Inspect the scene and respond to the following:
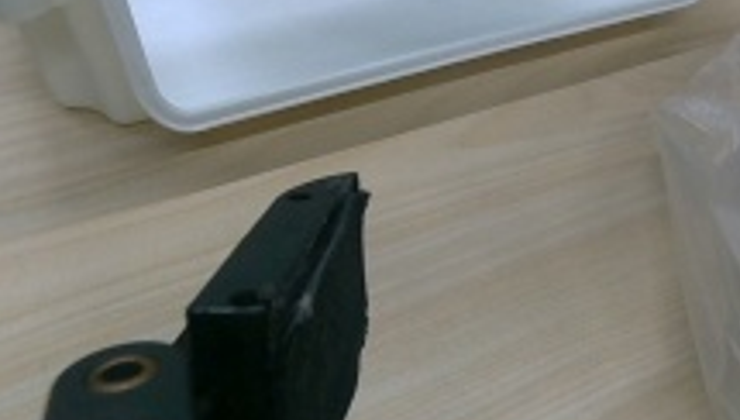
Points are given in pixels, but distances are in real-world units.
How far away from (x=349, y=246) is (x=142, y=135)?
0.629ft

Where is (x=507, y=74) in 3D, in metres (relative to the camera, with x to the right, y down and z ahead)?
(0.055, -0.055, 0.294)

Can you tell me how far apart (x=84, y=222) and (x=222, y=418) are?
186 millimetres

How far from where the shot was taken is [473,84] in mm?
289

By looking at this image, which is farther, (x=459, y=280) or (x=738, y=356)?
(x=459, y=280)

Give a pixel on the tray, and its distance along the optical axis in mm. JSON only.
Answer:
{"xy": [122, 18], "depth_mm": 220}

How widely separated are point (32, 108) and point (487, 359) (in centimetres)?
17.7

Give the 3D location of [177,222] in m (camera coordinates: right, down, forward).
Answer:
(-0.058, 0.003, 0.244)

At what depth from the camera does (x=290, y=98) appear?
24.8cm

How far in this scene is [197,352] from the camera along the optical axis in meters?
0.072

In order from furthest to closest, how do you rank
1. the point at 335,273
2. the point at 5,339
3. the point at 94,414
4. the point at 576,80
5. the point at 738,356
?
the point at 576,80, the point at 5,339, the point at 738,356, the point at 335,273, the point at 94,414

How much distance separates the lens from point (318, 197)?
95mm

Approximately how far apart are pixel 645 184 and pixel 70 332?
185mm

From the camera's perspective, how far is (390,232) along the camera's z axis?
24.2 centimetres

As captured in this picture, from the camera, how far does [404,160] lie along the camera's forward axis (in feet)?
0.863

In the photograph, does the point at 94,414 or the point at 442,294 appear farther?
the point at 442,294

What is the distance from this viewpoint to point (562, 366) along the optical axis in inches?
8.29

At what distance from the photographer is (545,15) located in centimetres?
31.9
